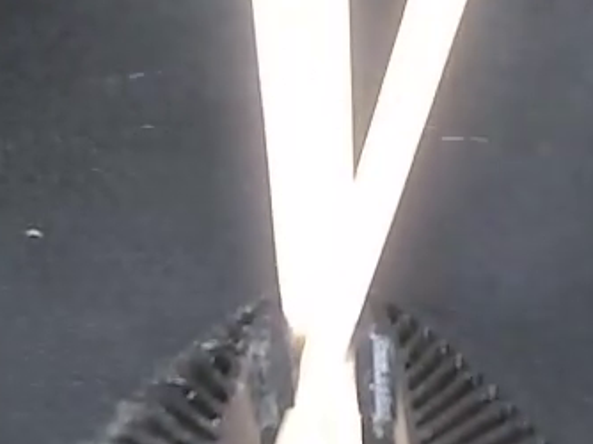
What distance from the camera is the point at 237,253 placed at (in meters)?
0.165

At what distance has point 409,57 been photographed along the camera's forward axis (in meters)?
0.149

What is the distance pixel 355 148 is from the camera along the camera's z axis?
0.149m

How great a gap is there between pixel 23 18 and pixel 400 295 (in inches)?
3.54

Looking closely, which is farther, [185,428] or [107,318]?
[107,318]

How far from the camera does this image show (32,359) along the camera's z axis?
6.71 inches

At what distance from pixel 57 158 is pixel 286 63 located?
0.155 feet

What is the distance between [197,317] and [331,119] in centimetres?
5.2

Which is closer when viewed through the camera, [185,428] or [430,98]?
[185,428]

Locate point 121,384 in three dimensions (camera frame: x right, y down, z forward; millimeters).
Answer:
(-36, 34, 174)

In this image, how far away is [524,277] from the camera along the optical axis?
17.1cm

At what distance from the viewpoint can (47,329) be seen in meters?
0.168

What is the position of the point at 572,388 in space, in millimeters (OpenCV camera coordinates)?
(63, 38, 181)

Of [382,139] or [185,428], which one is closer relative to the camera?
[185,428]

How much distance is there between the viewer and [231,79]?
0.153 m

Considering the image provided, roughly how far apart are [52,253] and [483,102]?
9.0cm

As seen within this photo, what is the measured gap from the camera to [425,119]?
15.5cm

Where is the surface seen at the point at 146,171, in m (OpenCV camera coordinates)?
(-0.029, -0.010, 0.158)

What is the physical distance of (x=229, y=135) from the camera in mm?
157

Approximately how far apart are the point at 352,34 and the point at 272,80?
17 millimetres
